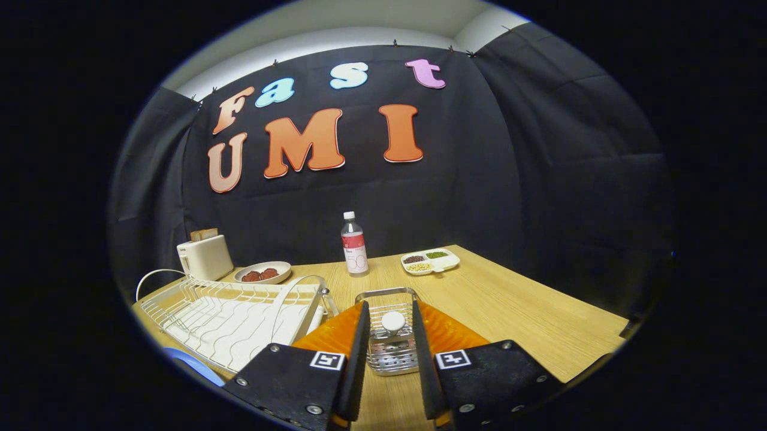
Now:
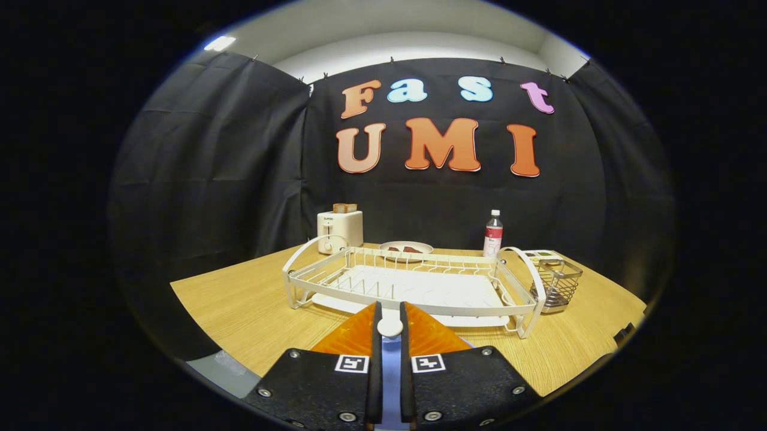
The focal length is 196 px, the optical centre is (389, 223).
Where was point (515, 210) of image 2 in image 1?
[398, 204]
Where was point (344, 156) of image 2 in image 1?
[214, 175]
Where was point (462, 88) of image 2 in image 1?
[333, 77]
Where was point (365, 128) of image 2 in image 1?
[230, 141]
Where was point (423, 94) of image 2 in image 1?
[290, 92]
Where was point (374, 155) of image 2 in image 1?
[237, 169]
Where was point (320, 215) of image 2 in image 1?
[178, 247]
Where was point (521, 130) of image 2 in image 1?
[397, 110]
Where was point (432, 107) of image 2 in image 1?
[296, 104]
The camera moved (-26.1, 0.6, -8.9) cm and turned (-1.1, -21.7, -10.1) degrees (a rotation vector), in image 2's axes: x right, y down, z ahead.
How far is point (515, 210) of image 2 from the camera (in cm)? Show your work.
Match in image 1: (398, 204)
Lens distortion: too large to triangulate
Depth by eye ≈ 75.3 cm
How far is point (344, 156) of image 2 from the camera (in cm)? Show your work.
Match in image 1: (214, 175)
Lens distortion: too large to triangulate
Depth by eye ≈ 98.7 cm
